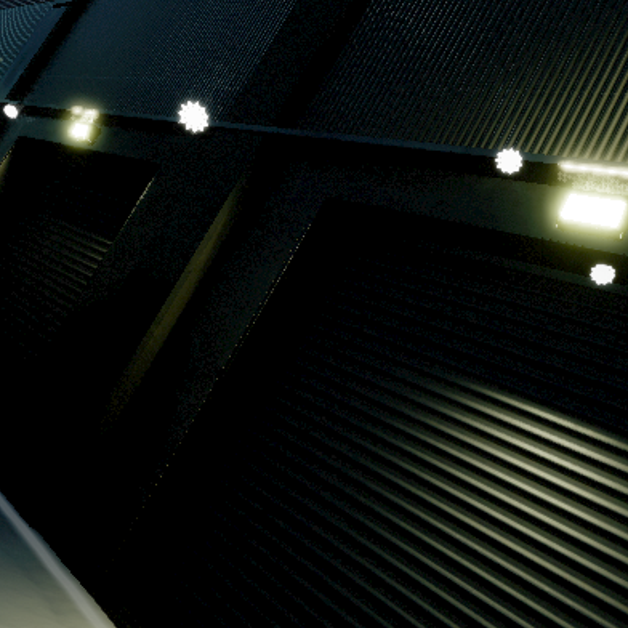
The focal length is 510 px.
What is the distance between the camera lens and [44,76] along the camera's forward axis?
11469 millimetres

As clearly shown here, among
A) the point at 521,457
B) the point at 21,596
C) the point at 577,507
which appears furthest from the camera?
the point at 21,596

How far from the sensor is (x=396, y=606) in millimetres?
3546

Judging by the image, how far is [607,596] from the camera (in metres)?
2.90

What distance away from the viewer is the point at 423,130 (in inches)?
202

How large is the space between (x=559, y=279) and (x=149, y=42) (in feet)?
27.1

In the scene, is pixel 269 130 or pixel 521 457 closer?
pixel 521 457

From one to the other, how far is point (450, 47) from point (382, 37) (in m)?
1.00

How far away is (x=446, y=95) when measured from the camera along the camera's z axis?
17.0ft

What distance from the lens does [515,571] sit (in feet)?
10.6

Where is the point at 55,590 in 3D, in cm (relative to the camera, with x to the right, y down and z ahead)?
(-216, 236, 432)

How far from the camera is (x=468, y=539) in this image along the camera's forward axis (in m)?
3.50

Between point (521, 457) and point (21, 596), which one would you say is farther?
point (21, 596)

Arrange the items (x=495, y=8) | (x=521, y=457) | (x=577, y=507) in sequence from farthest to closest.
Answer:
(x=495, y=8) → (x=521, y=457) → (x=577, y=507)

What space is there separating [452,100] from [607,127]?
1.54 meters

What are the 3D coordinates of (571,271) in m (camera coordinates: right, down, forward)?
(2.13, -0.33, 4.09)

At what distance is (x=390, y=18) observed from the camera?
622 centimetres

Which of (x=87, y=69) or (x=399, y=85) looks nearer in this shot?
(x=399, y=85)

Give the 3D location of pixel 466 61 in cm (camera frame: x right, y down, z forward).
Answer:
(155, -244, 524)

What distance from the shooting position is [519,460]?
3560 millimetres

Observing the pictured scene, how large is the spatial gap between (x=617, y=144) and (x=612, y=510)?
276 cm

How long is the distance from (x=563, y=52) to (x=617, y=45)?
445 millimetres

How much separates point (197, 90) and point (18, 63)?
6.35m
